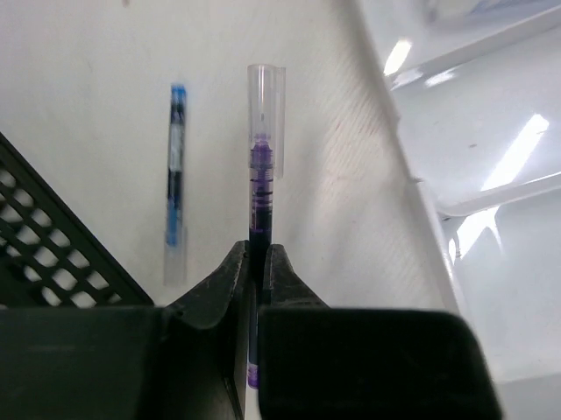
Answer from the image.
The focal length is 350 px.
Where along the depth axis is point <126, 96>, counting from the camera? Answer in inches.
9.9 inches.
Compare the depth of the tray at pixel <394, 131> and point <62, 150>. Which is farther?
Point <62, 150>.
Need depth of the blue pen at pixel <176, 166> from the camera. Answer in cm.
23.9 centimeters.
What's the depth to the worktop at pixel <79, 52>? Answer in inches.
10.2 inches.
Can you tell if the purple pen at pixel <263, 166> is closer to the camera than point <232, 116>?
Yes.
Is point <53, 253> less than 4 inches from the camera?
No.
